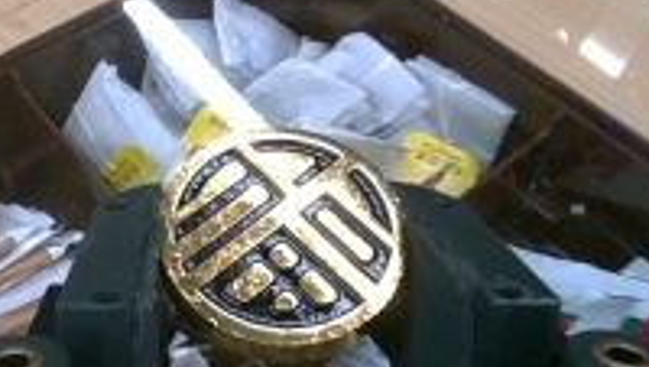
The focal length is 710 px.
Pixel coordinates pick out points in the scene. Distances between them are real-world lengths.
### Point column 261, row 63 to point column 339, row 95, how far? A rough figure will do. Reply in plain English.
The distance is about 4 cm.

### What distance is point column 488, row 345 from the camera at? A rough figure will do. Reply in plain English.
Around 8 cm.

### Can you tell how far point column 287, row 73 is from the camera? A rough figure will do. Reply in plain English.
That's 24 cm.

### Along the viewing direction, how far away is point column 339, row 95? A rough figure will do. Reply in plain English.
Somewhere near 23 cm.

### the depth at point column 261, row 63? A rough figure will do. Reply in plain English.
Point column 261, row 63 sits about 25 cm away.

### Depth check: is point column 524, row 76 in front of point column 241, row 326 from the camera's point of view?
no

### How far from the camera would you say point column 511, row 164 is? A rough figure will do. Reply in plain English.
The depth is 23 cm.

